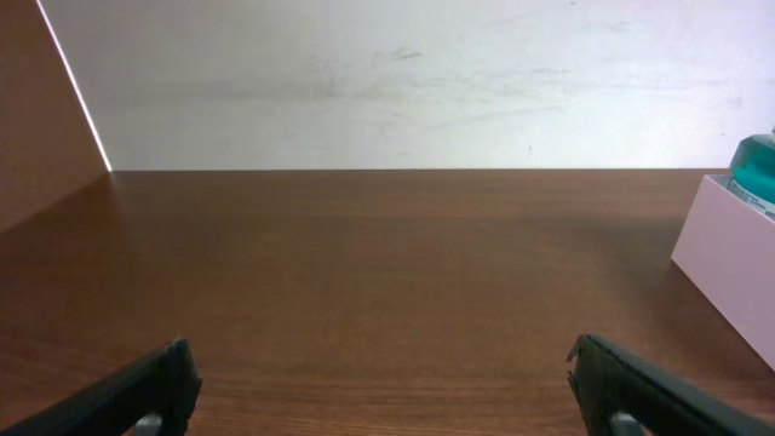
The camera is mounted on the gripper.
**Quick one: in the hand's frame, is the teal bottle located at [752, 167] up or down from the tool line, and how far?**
2.7 cm down

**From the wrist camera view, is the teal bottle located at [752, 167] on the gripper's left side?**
no

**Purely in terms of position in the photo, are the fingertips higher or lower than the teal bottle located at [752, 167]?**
lower

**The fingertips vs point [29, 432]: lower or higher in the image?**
higher

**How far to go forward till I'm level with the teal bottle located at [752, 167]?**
22.6 cm

